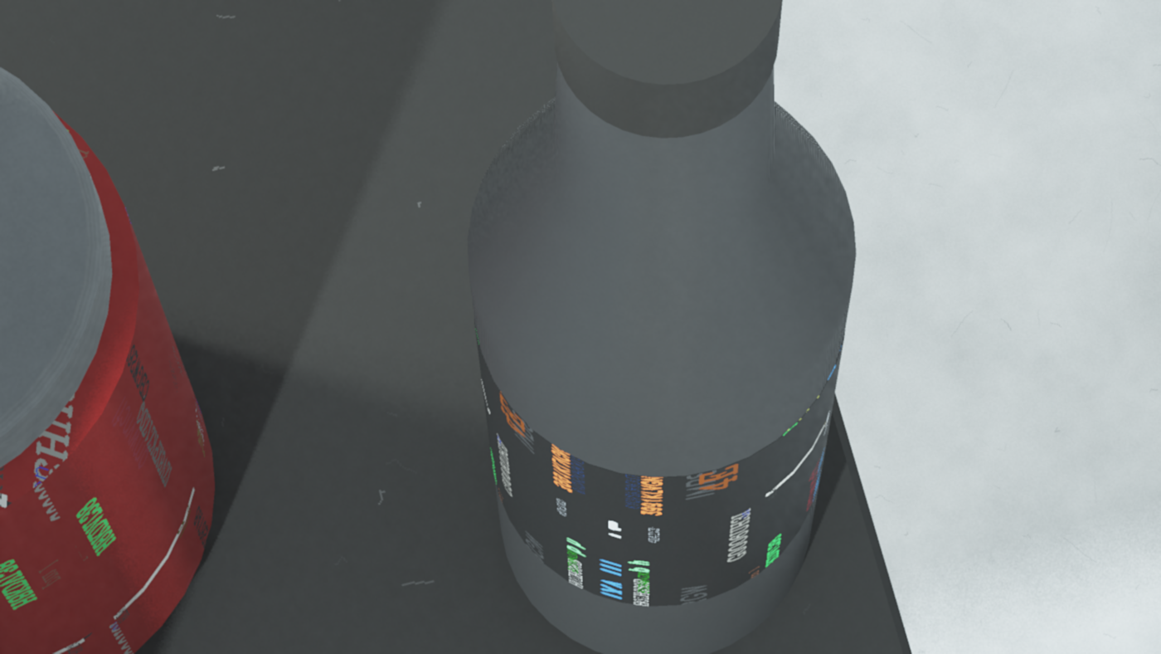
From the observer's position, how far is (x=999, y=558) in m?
1.492

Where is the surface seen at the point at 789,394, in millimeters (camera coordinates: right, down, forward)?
(32, 10, 516)

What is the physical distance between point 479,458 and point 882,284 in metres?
0.899

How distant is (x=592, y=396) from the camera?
1.662ft

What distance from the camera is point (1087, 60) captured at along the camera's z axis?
5.168 ft

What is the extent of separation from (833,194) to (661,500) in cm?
6.3

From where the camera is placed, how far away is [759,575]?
1.986ft

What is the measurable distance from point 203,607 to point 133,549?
5.3 centimetres

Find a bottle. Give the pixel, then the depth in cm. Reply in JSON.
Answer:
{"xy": [660, 326], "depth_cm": 49.1}

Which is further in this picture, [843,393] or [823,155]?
[843,393]

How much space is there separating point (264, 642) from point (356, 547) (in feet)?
0.083

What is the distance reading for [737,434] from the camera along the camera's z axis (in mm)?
519

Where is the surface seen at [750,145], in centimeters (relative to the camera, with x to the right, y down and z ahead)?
(2.3, -2.5, 46.0)

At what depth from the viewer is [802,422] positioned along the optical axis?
537mm

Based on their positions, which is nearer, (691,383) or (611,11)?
(611,11)

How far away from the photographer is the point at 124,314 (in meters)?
0.544

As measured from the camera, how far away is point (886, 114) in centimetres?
156.7

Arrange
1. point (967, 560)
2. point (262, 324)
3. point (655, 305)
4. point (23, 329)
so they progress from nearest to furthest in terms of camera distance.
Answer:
1. point (655, 305)
2. point (23, 329)
3. point (262, 324)
4. point (967, 560)
